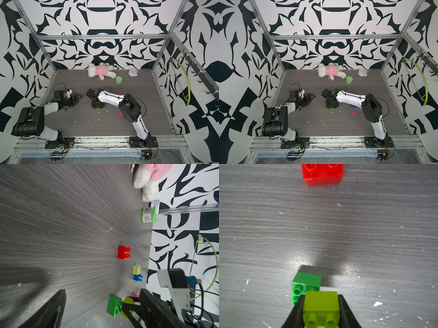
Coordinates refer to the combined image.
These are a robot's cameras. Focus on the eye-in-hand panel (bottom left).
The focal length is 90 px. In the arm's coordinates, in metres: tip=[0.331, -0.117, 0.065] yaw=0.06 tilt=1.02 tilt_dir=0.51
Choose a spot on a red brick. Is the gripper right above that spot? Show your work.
Red brick: at (123, 252)
Going straight down, the gripper lands at: (70, 281)
Gap right in the picture ≈ 0.146 m
Gap up in the picture ≈ 0.014 m
Picture right, in the arm's axes = (cos(yaw), sin(yaw)) = (cos(0.06), sin(0.06)) = (0.998, 0.060)
Picture up, in the arm's axes = (-sin(yaw), cos(yaw)) = (-0.060, 0.998)
Move = gap right × picture right + gap up × picture up = 0.146 × (0.998, 0.060) + 0.014 × (-0.060, 0.998) = (0.145, 0.023) m
New position = tip + move = (0.331, -0.117) + (0.145, 0.023) = (0.476, -0.094) m
Length of the move = √(0.145² + 0.023²) = 0.147 m
Lined up (within 0.02 m)? 0.147 ≥ 0.02, so no
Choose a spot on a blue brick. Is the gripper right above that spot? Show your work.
Blue brick: at (137, 277)
Going straight down, the gripper lands at: (70, 281)
Gap right in the picture ≈ 0.316 m
Gap up in the picture ≈ -0.111 m (measured parallel to the ground, though from here the point appears above the landing spot)
Picture right, in the arm's axes = (cos(yaw), sin(yaw)) = (cos(0.06), sin(0.06)) = (0.998, 0.060)
Picture up, in the arm's axes = (-sin(yaw), cos(yaw)) = (-0.060, 0.998)
Move = gap right × picture right + gap up × picture up = 0.316 × (0.998, 0.060) + (-0.111) × (-0.060, 0.998) = (0.322, -0.092) m
New position = tip + move = (0.331, -0.117) + (0.322, -0.092) = (0.653, -0.209) m
Length of the move = √(0.322² + (-0.092)²) = 0.335 m
Lined up (within 0.02 m)? 0.335 ≥ 0.02, so no
